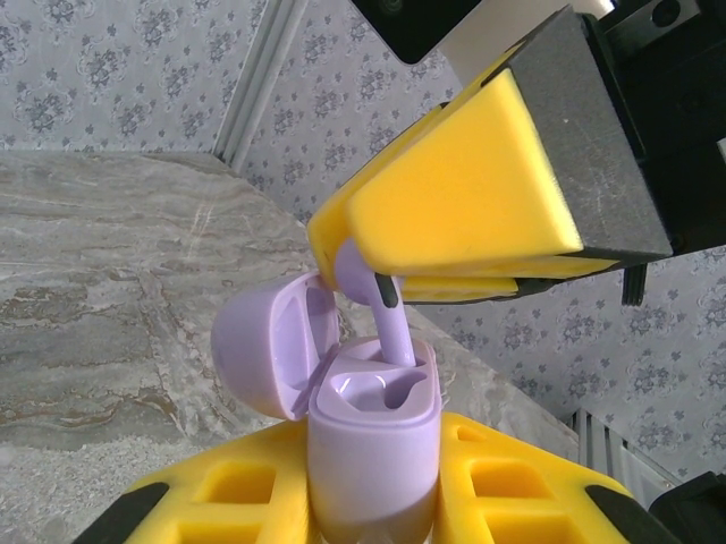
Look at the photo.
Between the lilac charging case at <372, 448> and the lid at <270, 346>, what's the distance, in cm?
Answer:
2.0 centimetres.
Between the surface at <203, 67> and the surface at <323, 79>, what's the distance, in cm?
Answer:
18.6 centimetres.
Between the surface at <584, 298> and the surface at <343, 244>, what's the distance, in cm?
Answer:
62.5 centimetres.
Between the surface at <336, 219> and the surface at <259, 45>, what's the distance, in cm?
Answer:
75.2 centimetres.
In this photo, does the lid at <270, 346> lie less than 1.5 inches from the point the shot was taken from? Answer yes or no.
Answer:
No.
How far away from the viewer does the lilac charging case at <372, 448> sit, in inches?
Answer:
2.4 inches.
